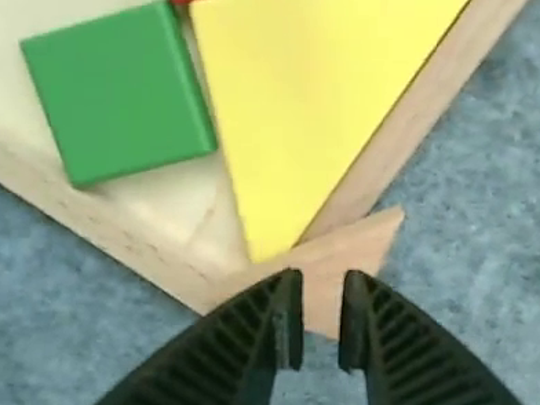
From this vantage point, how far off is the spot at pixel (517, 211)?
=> 0.144 m
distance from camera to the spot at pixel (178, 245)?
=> 0.154 m
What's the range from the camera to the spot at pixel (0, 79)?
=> 0.154 m
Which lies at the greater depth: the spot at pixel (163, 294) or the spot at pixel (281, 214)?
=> the spot at pixel (163, 294)
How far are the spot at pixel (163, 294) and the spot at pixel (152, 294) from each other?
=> 0.003 m
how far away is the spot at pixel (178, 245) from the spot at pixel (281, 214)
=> 0.028 m
